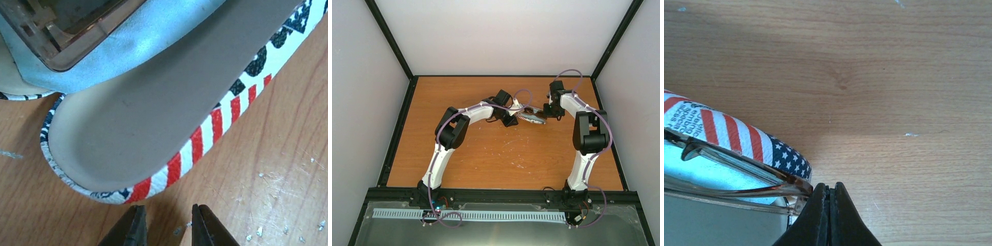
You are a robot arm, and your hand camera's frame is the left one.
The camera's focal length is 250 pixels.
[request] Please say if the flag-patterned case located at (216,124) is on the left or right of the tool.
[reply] right
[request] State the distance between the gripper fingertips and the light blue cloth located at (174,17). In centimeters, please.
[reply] 8.0 cm
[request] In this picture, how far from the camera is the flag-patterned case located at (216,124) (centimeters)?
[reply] 6.4 cm
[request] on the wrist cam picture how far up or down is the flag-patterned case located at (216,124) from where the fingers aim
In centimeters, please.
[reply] up by 4.5 cm
